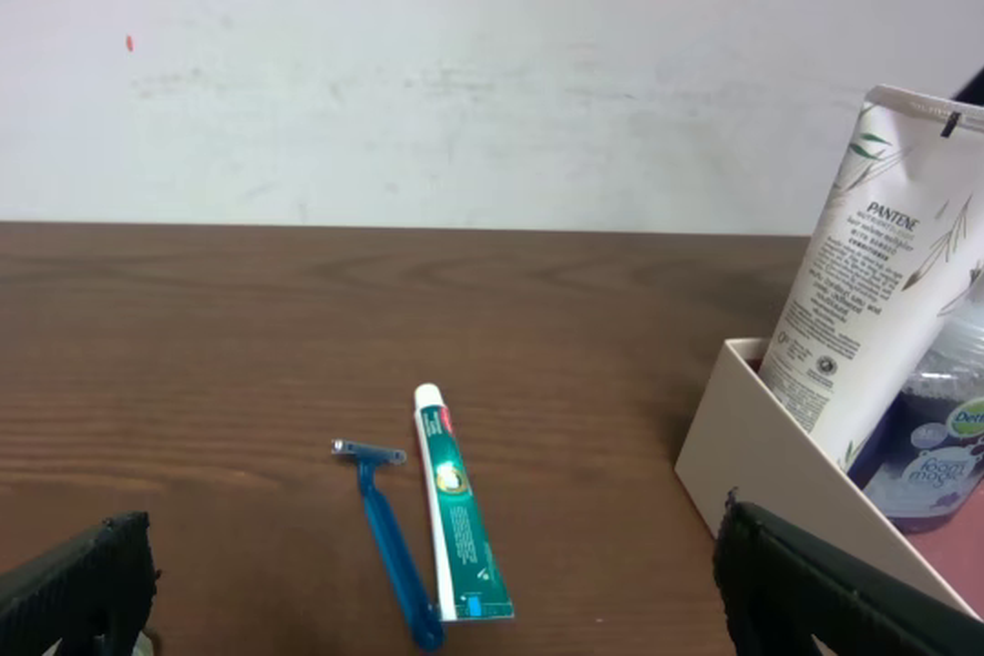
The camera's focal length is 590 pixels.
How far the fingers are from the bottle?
From the fingertips, the distance to the bottle comes to 11.7 inches.
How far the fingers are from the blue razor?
From the fingertips, the distance to the blue razor comes to 9.6 inches.
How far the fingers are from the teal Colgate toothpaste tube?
From the fingertips, the distance to the teal Colgate toothpaste tube comes to 7.3 inches.
